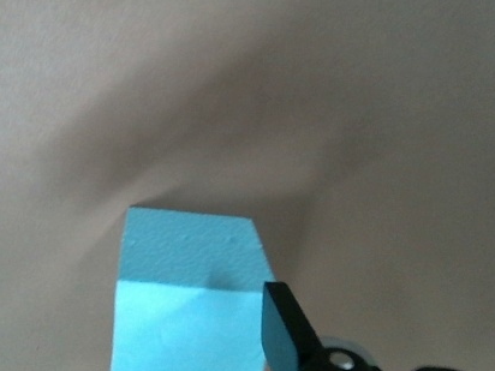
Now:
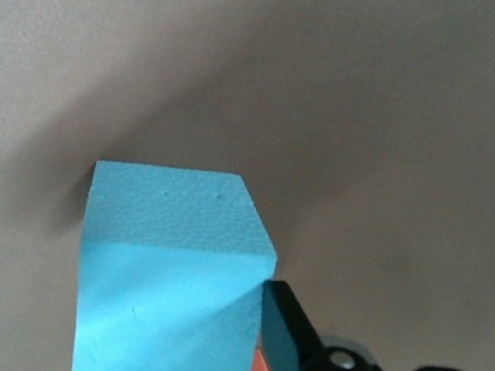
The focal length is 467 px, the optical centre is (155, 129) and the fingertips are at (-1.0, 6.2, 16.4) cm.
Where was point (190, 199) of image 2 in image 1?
[207, 243]
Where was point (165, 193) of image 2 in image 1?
[186, 237]
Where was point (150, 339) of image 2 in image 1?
[175, 362]
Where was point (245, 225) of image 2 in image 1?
[253, 266]
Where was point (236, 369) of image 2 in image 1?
out of view
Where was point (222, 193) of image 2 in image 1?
[235, 237]
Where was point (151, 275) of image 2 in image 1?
[175, 309]
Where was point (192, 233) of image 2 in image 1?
[208, 274]
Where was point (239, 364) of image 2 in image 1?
out of view
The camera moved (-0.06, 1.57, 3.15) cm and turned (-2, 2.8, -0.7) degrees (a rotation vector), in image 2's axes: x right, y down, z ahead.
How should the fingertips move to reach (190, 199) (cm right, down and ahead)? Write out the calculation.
Same point in image 1: (207, 243)
Lens distortion: small
With the camera's turn undone = (207, 243) rotated by (2, -2.8, 0.7) degrees = (182, 226)
Shift in y = 226 - 199 = 27 px
Pixels from centre = 226 - 129 = 97 px
Depth = (focal length * move down - pixels from centre * move ahead) / shift = (467 * 1.57 - 97 * 3.15) / 27 = (733.19 - 305.55) / 27 = 427.64 / 27 = 15.8 cm
Right of the camera = (x - centre x) * depth / focal length = (190 - 155) * 15.8 / 467 = 1.2 cm
Down from the camera = (y - centre y) * depth / focal length = (199 - 129) * 15.8 / 467 = 2.4 cm
From the fingertips = (right, down, depth) - fingertips = (1.2, 2.4, 15.8) - (-1.0, 6.2, 16.4) = (2.2, -3.8, -0.6) cm
Would closing now pinch that exact spot? no
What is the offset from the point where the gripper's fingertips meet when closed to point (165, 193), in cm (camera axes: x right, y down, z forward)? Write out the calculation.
Same point in image 1: (186, 237)
Lens distortion: small
With the camera's turn undone = (186, 237) rotated by (2, -2.8, 0.7) degrees = (162, 220)
Shift in y = 220 - 193 = 27 px
Pixels from centre = 220 - 129 = 91 px
Depth = (focal length * move down - pixels from centre * move ahead) / shift = (467 * 1.57 - 91 * 3.15) / 27 = (733.19 - 286.65) / 27 = 446.54 / 27 = 16.5 cm
Right of the camera = (x - centre x) * depth / focal length = (165 - 155) * 16.5 / 467 = 0.4 cm
Down from the camera = (y - centre y) * depth / focal length = (193 - 129) * 16.5 / 467 = 2.3 cm
From the fingertips = (right, down, depth) - fingertips = (0.4, 2.3, 16.5) - (-1.0, 6.2, 16.4) = (1.4, -3.9, 0.1) cm
Would closing now pinch that exact spot? no
